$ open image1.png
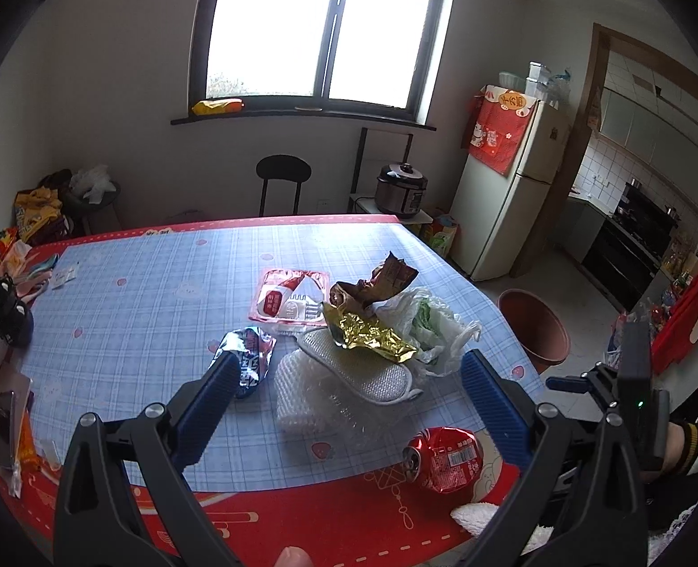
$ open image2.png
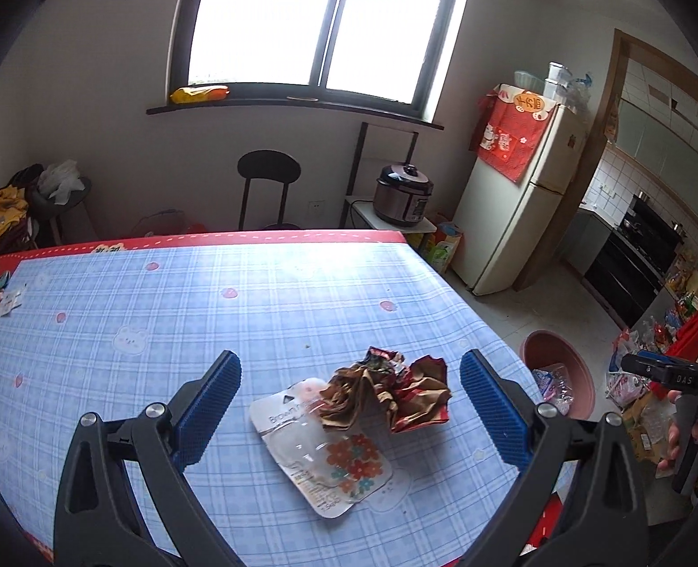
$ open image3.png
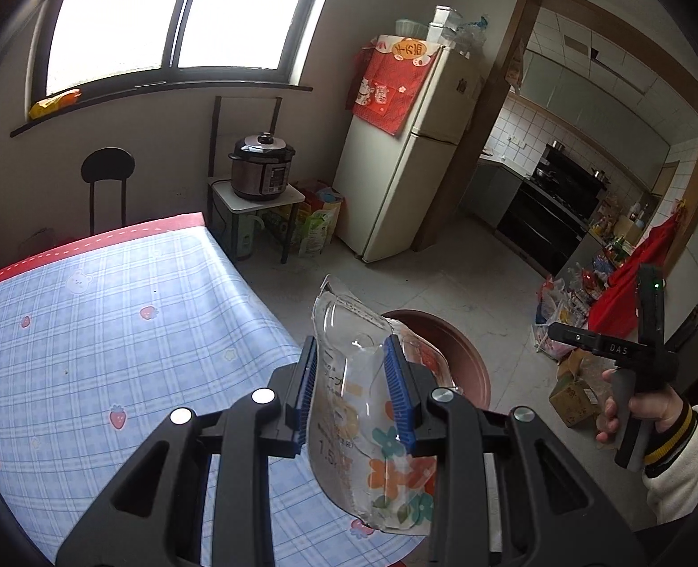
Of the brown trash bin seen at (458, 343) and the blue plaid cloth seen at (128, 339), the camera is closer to the blue plaid cloth.
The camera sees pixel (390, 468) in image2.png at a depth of 27 cm.
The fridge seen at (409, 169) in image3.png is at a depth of 133 cm.
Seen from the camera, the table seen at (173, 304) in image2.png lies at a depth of 38 cm.
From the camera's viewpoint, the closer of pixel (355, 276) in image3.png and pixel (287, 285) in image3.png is pixel (287, 285) in image3.png.
